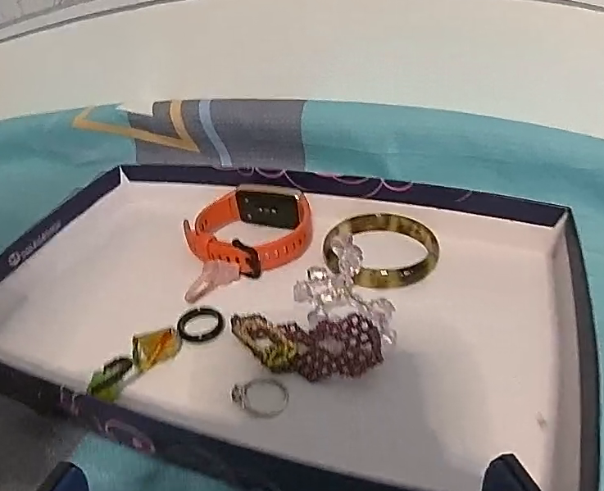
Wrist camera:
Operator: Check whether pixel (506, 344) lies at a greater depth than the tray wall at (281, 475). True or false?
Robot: True.
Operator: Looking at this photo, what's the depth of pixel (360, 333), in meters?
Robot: 0.201 m.
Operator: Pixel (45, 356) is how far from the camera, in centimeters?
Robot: 22.2 cm.
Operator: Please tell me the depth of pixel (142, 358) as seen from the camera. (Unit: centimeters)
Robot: 20.9 cm.
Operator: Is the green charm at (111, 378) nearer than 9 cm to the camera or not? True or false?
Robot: False.
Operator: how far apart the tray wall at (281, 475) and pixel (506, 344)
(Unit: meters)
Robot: 0.122 m.
